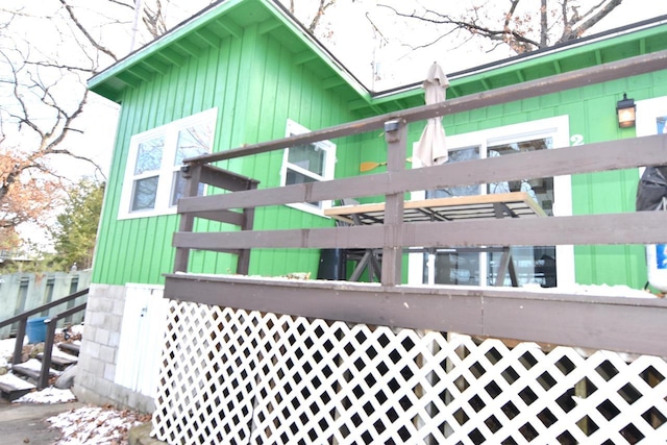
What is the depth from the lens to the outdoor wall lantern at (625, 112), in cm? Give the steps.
Edge pixels: (624, 93), (624, 128)
Actual size parallel to the image plane: about 35.5 cm
Apparent size = 128 - 93 = 35 px
Focal length: about 380 px
Distance = focal length * actual size / apparent size = 380 * 35.5 / 35 = 385.4 cm
